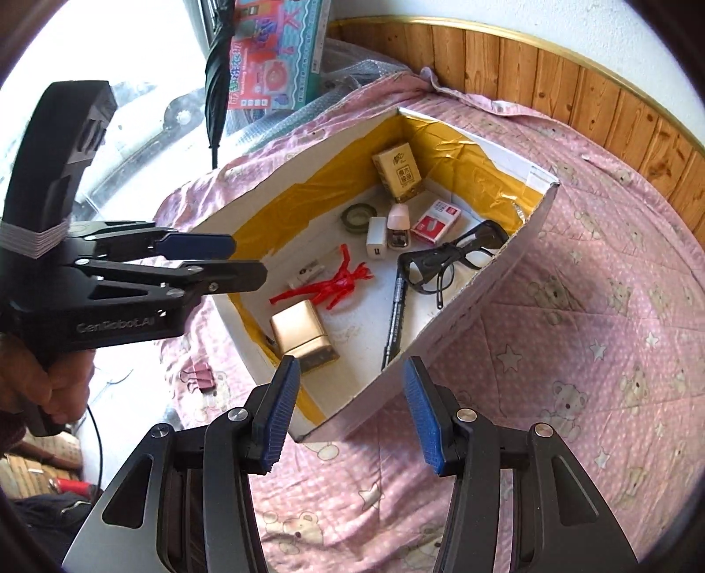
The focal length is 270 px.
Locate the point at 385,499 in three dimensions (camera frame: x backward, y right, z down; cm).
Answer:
(-19.0, 3.3, 18.5)

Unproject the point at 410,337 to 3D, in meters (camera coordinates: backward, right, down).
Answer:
(-0.267, 0.062, 0.046)

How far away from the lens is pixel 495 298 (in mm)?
270

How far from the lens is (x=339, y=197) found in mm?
342

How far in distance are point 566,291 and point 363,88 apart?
0.58 meters

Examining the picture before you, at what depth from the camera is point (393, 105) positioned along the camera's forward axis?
512mm

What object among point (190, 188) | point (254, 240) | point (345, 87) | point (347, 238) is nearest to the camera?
point (254, 240)

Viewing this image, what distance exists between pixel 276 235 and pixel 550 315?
336 mm

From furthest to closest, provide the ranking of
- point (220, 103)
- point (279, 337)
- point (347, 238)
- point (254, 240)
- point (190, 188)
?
point (220, 103) → point (190, 188) → point (347, 238) → point (254, 240) → point (279, 337)

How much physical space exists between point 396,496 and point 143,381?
1.173ft

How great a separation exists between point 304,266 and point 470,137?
0.822 ft

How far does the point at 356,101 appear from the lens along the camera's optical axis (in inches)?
20.42

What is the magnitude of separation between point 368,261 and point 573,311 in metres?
0.26

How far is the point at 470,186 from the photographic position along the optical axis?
0.30m

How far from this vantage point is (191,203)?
442 millimetres

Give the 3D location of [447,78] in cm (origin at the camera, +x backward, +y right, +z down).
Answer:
(-49.9, 25.2, -54.6)

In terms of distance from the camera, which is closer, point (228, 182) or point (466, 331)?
point (466, 331)

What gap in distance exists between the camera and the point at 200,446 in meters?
0.06

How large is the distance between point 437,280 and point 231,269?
21.8cm

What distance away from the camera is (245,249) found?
296mm

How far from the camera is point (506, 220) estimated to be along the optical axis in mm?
282

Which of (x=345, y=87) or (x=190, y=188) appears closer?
(x=190, y=188)

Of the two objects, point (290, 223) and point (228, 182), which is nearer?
point (290, 223)
